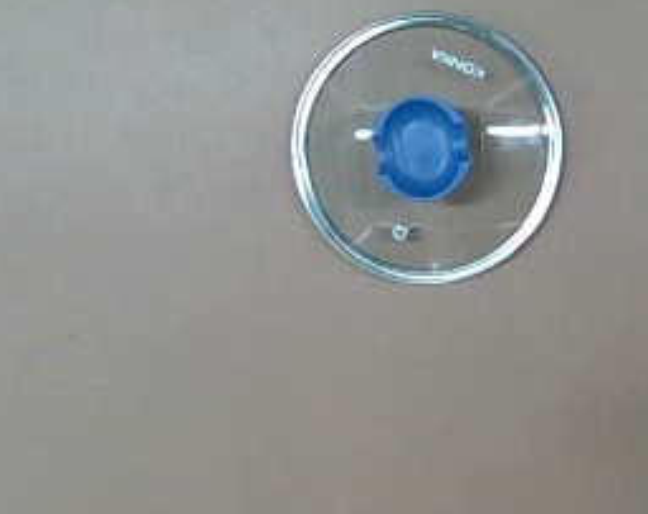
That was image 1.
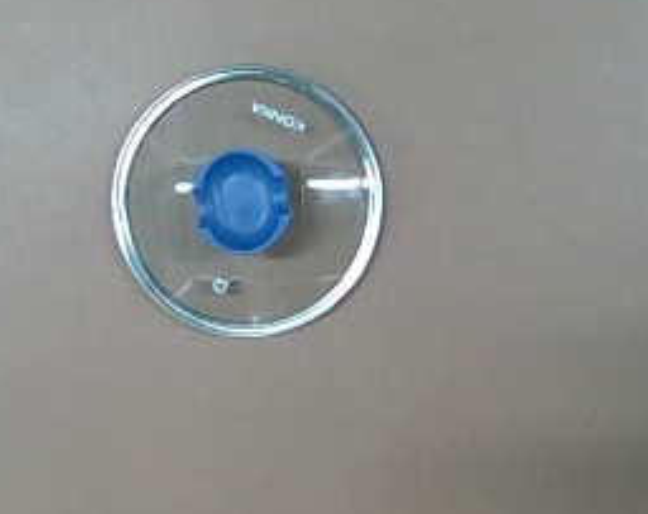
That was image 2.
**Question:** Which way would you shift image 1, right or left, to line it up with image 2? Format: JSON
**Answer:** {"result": "left"}

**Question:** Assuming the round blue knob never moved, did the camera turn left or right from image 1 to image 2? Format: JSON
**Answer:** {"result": "right"}

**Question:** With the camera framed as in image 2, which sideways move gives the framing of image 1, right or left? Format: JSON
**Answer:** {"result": "left"}

